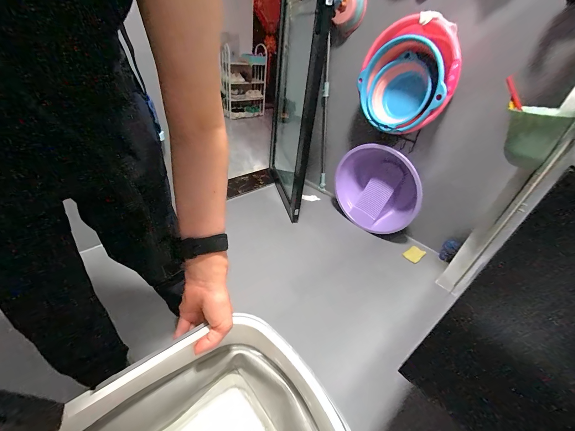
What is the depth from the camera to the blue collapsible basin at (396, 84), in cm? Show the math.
Edges: (400, 35), (400, 133)
Physical size across the line of sight ≈ 41.5 cm
Size in the image = 133 - 35 = 98 px
Focal length ≈ 250 px
Depth = focal length * physical size / size in the image = 250 * 41.5 / 98 = 105.9 cm
